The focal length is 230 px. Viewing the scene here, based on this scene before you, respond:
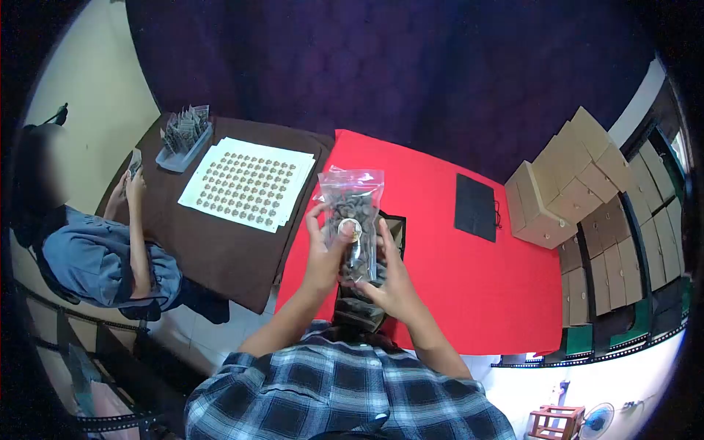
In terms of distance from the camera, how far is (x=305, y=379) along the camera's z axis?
8.61 inches

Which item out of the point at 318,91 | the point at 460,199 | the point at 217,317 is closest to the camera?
the point at 318,91

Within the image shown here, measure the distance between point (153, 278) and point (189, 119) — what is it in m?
0.742

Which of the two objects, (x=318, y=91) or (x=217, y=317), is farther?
(x=217, y=317)

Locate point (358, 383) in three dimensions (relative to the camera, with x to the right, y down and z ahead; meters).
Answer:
(0.003, 0.204, 0.234)

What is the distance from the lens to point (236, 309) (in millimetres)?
1326

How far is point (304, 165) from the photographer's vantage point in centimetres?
90.0

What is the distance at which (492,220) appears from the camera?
849mm

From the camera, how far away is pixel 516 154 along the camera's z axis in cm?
83.8

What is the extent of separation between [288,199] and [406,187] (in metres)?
0.450

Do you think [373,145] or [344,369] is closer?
[344,369]

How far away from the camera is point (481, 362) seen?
1.263 meters

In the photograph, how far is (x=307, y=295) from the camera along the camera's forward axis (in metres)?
0.310

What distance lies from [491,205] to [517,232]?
0.179 metres

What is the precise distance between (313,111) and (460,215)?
751 mm

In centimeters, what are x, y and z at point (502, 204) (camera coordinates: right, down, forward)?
(69.8, -9.1, 90.1)

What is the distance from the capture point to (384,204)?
787mm

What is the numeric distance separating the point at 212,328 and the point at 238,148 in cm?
130.0

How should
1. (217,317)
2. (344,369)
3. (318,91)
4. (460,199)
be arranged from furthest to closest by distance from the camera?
1. (217,317)
2. (460,199)
3. (318,91)
4. (344,369)

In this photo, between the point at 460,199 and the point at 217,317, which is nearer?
the point at 460,199

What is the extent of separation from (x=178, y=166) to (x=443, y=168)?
1211mm

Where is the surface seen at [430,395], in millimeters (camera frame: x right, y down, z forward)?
(99, 227, 220)

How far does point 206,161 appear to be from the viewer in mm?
846
